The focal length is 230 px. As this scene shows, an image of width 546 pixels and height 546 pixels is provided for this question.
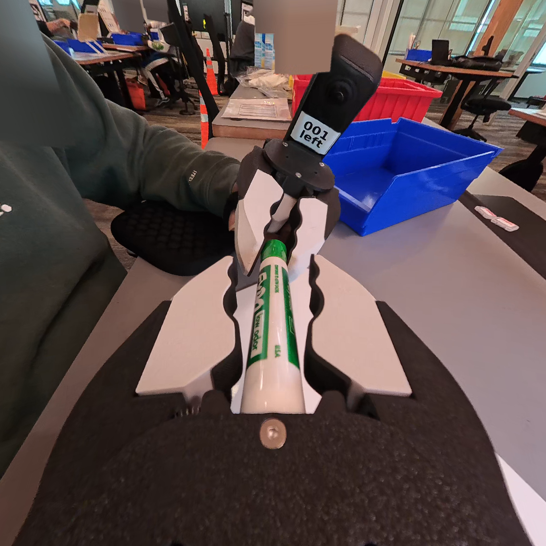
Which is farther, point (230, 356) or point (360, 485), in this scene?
point (230, 356)

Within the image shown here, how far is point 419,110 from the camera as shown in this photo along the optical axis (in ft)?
2.227

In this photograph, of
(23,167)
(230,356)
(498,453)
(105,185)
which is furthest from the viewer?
(105,185)

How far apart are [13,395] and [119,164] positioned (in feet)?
0.929

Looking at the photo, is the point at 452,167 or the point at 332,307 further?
the point at 452,167

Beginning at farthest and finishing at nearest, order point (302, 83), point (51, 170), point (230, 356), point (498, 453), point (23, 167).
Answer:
1. point (302, 83)
2. point (51, 170)
3. point (23, 167)
4. point (498, 453)
5. point (230, 356)

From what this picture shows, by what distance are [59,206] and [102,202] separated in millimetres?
125

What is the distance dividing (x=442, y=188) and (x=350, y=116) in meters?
0.292

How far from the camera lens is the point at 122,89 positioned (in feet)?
10.561

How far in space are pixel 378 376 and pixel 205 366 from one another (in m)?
0.050

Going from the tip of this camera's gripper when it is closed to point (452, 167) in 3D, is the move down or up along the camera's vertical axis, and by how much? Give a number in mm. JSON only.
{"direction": "up", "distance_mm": 147}

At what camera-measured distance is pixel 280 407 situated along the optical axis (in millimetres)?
68

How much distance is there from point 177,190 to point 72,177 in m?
0.125

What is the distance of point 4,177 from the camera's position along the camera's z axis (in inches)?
7.42

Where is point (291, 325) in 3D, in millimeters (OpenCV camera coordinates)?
(8, 22, 97)

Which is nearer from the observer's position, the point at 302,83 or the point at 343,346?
the point at 343,346

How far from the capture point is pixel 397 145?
522mm

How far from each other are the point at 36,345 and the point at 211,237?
0.200 meters

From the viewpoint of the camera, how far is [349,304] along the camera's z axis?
9.1 centimetres

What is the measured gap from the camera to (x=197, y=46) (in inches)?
136.71

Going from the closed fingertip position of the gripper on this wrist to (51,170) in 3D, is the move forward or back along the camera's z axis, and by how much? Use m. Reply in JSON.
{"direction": "forward", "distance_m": 0.090}

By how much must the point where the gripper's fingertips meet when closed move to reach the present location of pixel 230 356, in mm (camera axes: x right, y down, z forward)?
(-13, 34, -74)

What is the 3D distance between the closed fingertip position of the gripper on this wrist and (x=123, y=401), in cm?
10.2

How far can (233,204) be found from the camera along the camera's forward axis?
25.1 cm

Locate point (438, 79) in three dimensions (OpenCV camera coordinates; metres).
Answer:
(1.792, -2.098, 2.487)

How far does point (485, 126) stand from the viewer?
3850mm

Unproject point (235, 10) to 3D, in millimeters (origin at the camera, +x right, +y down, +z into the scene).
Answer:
(-428, -2997, 2619)
